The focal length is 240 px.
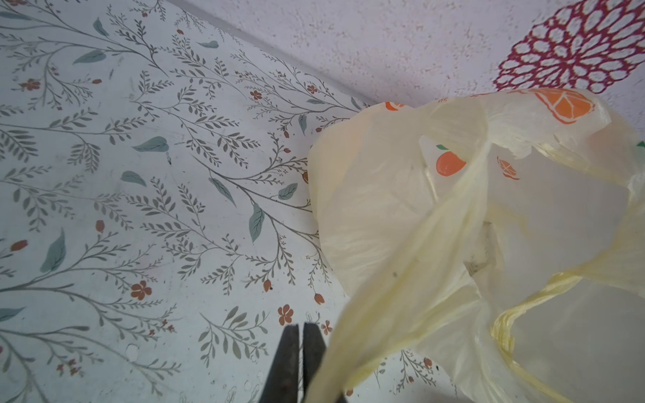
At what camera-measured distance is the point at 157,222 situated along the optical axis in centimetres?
21.4

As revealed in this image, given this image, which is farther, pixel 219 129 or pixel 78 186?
pixel 219 129

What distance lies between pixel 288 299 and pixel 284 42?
36.0 cm

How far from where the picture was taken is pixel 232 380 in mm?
198

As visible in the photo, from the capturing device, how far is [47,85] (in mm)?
215

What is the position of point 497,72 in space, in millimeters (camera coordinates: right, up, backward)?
(266, 186, -391)

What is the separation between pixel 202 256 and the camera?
22.0 cm

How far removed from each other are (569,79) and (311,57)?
0.391 metres

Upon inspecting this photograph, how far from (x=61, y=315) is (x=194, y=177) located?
5.56 inches

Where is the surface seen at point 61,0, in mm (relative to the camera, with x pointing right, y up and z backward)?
(-297, 215, -250)

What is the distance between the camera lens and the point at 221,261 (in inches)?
8.91

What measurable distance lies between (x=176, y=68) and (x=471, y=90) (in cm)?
44.7

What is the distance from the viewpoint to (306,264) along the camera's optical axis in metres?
0.261

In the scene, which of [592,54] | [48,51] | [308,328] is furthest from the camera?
[592,54]

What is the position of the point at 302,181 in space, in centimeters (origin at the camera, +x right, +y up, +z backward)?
(-2.7, 2.3, -29.7)

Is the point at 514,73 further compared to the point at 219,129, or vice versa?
the point at 514,73

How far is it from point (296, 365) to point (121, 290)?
0.195m

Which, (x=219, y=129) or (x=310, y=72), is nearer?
(x=219, y=129)

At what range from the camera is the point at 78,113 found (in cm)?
21.7

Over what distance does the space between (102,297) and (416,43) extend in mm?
466

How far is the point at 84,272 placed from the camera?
7.10 inches

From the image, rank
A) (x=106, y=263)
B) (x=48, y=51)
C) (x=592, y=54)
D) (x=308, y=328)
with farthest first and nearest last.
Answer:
(x=592, y=54) > (x=48, y=51) > (x=106, y=263) > (x=308, y=328)

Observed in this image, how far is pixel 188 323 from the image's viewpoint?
0.199 meters
